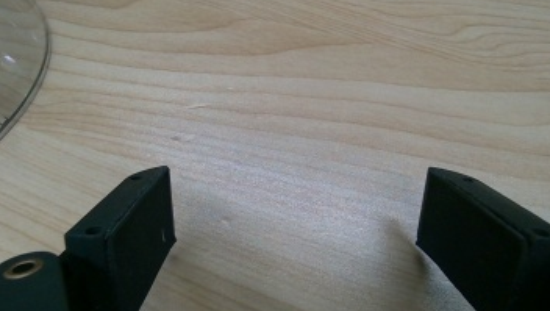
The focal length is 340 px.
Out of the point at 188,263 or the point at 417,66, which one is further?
the point at 417,66

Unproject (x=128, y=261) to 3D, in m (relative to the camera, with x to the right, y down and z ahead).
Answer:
(-0.028, 0.020, 0.064)

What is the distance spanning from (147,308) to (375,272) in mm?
68

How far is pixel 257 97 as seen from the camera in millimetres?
135

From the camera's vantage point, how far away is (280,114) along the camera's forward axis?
5.14 inches

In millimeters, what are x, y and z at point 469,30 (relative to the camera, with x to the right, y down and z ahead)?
(86, -56, 153)

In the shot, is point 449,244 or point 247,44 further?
point 247,44

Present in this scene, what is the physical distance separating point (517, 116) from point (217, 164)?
114 mm

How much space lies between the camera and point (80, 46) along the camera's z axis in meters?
0.150

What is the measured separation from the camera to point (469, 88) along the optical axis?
13.7 cm

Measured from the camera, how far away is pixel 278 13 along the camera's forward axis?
15.9cm

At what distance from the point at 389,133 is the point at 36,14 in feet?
0.561

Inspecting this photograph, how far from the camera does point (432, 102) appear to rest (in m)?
0.134

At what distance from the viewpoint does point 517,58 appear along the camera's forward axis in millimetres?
145

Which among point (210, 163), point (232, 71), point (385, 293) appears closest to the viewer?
point (385, 293)

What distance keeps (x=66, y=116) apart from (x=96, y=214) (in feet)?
0.283

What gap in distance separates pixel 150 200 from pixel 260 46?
9.6 cm

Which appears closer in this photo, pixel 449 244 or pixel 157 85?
pixel 449 244

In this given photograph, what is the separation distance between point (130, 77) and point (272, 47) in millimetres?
61

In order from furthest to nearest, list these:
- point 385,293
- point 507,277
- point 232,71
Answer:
point 232,71 → point 385,293 → point 507,277

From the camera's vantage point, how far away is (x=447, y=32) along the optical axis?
15.3 centimetres

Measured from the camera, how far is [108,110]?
0.132 meters

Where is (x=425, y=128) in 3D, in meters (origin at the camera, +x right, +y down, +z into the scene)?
(0.056, -0.010, 0.127)
